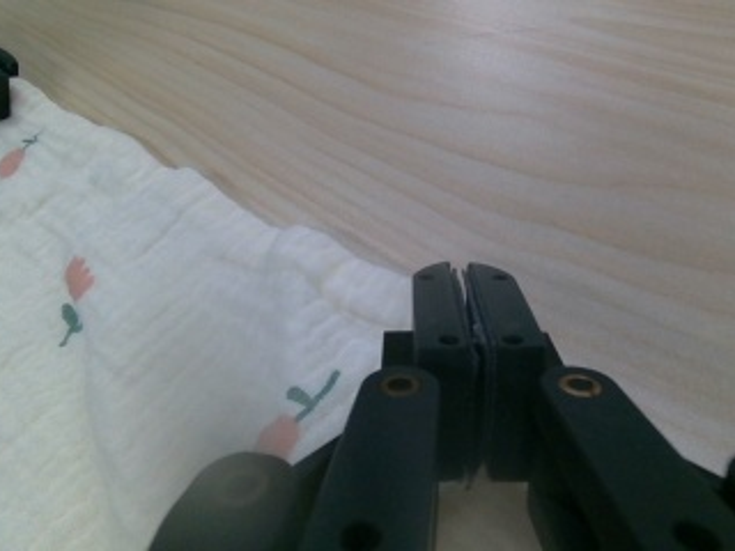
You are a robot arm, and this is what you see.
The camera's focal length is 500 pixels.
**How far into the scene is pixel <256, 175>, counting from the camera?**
Approximately 17.3 cm.

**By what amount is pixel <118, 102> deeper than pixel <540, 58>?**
Approximately 6.4 cm.

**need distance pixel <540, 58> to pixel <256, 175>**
Approximately 10.3 cm.

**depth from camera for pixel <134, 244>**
Approximately 17.4 cm.

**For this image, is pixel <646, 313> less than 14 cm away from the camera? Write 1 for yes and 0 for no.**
1

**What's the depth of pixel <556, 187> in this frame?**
Approximately 13.3 cm.

